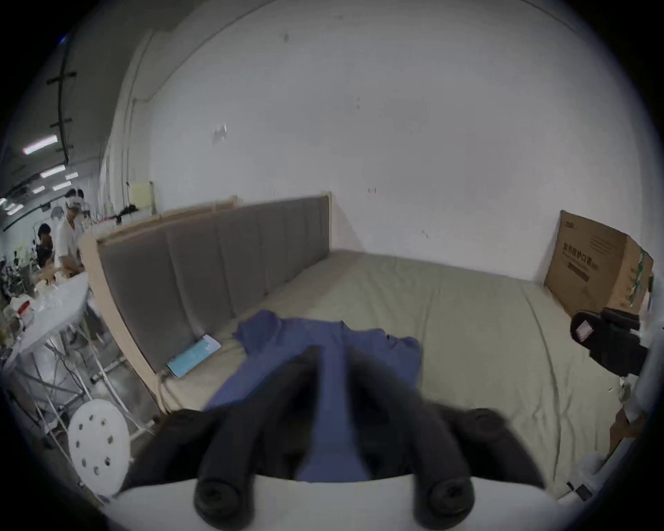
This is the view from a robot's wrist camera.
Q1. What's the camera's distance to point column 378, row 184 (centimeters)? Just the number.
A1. 106

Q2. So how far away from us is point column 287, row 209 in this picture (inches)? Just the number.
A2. 31

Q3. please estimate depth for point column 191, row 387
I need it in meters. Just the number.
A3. 0.32

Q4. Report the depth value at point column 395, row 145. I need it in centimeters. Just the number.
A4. 94

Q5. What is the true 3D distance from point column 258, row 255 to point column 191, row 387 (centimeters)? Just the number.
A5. 47

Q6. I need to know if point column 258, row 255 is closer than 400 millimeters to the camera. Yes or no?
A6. no

